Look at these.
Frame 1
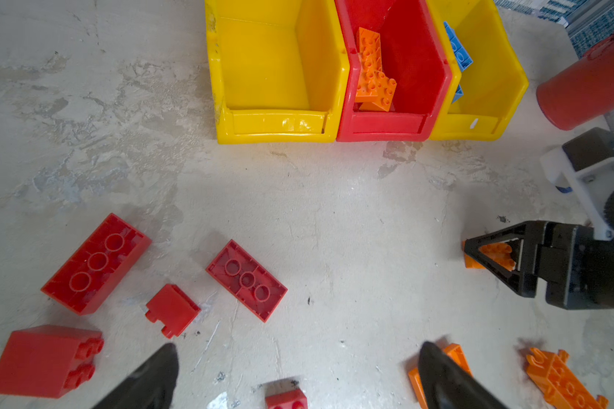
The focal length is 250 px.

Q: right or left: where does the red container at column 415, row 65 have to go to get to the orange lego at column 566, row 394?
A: right
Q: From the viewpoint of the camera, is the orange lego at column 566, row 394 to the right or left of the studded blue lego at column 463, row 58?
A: right
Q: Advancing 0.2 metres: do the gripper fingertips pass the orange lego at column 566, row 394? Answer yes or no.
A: Yes.
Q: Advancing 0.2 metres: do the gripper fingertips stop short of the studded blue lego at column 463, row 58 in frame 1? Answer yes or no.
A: Yes.
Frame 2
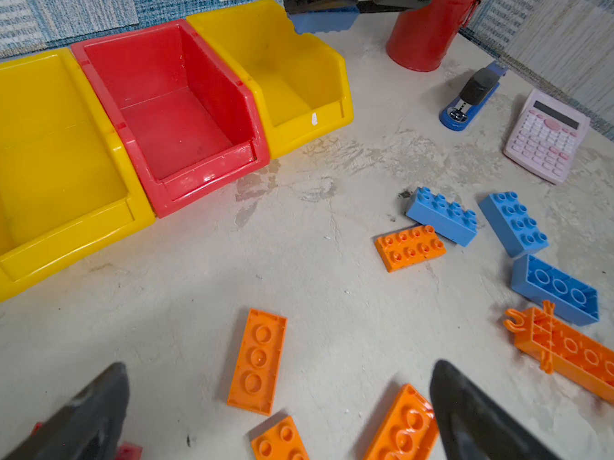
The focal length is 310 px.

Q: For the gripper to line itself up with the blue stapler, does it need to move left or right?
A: right
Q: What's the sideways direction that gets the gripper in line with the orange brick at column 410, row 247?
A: right
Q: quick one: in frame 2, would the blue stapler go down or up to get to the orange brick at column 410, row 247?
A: down
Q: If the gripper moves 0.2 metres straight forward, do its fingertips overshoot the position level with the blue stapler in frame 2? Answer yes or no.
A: No.
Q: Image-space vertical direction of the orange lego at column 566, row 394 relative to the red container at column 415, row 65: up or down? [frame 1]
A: down
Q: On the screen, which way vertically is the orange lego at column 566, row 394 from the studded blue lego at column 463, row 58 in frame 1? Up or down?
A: down
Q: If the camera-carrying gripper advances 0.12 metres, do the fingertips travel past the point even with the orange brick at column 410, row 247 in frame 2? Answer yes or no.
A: No.
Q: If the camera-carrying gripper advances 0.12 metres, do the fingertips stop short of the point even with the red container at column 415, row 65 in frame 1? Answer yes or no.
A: Yes.
